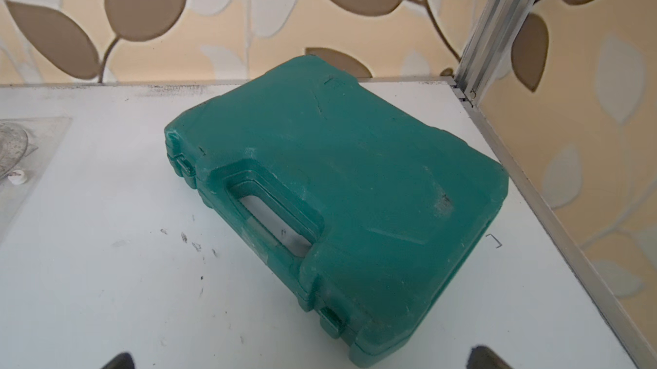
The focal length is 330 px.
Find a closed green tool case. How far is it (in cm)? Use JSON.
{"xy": [351, 182], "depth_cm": 24.8}
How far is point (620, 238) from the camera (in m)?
0.27
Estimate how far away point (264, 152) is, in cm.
26.5
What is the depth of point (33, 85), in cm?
42.9
